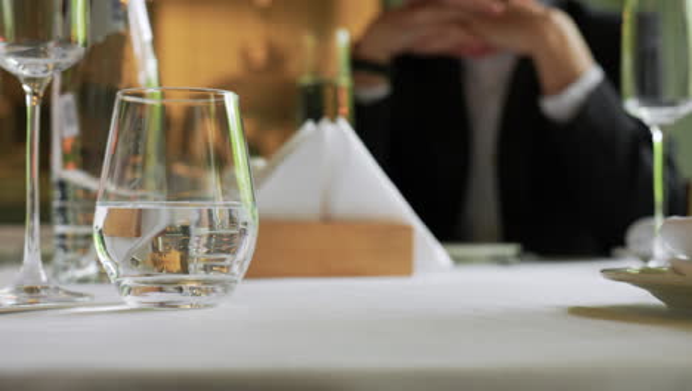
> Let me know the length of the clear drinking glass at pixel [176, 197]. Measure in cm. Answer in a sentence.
My estimate is 9.9cm.
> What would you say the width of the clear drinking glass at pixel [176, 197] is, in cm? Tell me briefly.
Something like 7.1cm.
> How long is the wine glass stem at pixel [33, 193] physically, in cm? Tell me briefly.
Around 10.0cm, longest side.
